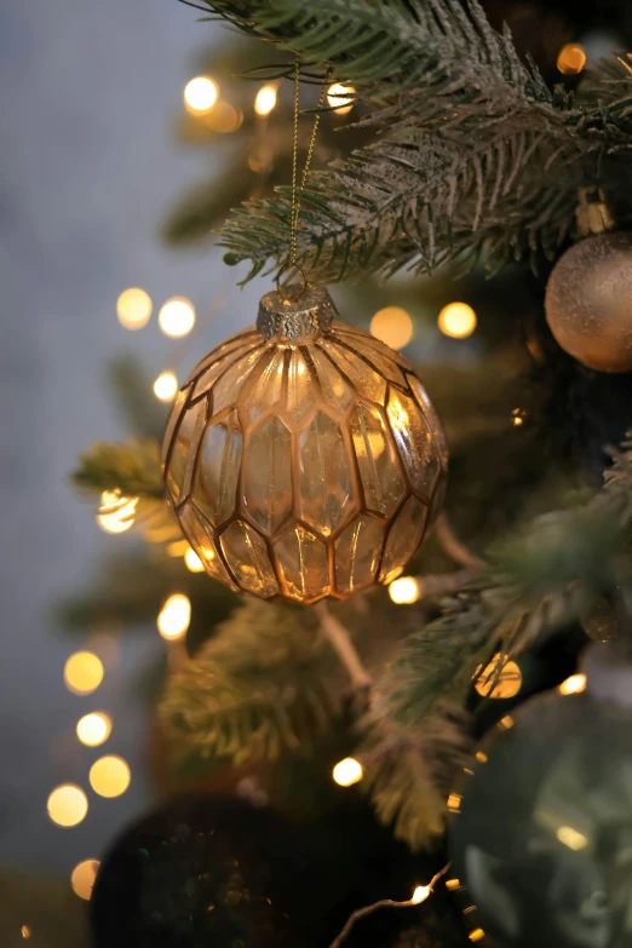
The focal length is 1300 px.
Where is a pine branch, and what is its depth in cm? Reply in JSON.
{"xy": [256, 687], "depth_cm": 45.5}
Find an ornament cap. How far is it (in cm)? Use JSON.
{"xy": [296, 314], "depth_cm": 35.0}
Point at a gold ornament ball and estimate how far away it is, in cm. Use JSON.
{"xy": [304, 457], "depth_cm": 34.7}
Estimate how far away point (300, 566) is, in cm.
36.0
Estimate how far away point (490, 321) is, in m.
0.453
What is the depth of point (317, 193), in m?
0.329
